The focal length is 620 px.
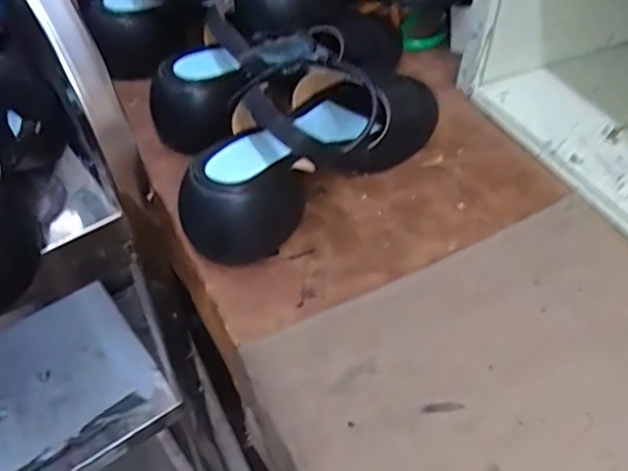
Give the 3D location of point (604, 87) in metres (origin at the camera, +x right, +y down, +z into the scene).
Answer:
(0.272, -0.138, 0.584)

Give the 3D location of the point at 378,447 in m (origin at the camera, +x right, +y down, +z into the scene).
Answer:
(0.037, 0.122, 0.358)

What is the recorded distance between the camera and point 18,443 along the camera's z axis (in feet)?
2.028

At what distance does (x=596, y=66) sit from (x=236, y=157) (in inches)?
15.08

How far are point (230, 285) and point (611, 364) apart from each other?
25.4 centimetres

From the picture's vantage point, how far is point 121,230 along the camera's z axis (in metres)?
0.446

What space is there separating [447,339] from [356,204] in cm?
13.7

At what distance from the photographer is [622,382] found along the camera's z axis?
0.385 m

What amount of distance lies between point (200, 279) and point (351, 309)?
108 millimetres

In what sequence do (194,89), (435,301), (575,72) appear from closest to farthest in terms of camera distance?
(435,301) < (194,89) < (575,72)

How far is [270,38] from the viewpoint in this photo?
0.548 meters

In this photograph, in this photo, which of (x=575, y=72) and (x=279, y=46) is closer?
(x=279, y=46)

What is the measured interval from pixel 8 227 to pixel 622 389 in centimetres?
39.4

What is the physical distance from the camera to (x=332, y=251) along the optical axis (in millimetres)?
463

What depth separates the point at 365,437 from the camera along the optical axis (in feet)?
1.193

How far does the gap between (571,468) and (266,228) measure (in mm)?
244

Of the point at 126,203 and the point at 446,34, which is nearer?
the point at 126,203

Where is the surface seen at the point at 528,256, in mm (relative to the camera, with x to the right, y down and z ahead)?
(157, 16, 456)

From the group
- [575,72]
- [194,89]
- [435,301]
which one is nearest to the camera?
[435,301]

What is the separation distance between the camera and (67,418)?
0.641m

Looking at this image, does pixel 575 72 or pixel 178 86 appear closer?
pixel 178 86

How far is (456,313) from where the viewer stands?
42.1 centimetres

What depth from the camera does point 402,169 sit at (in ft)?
1.715
